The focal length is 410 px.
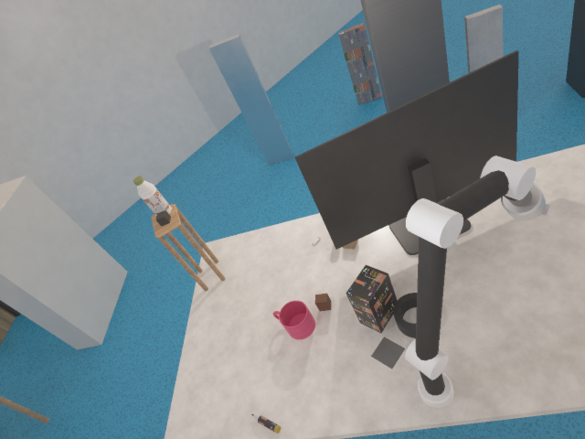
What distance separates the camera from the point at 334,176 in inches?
43.72

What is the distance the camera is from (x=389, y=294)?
1120mm

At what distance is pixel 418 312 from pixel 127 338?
2.165 m

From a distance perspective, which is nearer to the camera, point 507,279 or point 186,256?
point 507,279

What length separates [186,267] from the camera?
140.2cm

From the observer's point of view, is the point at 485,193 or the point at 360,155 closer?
the point at 485,193

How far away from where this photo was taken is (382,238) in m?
1.375

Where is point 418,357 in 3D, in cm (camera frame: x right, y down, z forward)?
(26.2, 28.6, 85.5)

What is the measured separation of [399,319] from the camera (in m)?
1.104

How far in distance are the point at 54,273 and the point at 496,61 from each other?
2.359 m

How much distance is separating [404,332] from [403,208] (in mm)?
370

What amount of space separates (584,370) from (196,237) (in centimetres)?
117.5

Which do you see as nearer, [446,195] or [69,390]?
[446,195]

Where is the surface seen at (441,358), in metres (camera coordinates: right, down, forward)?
(0.305, 0.282, 0.837)

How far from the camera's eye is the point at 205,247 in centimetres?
151.3

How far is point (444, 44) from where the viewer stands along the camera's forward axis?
73.97 inches

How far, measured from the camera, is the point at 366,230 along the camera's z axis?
127.6cm
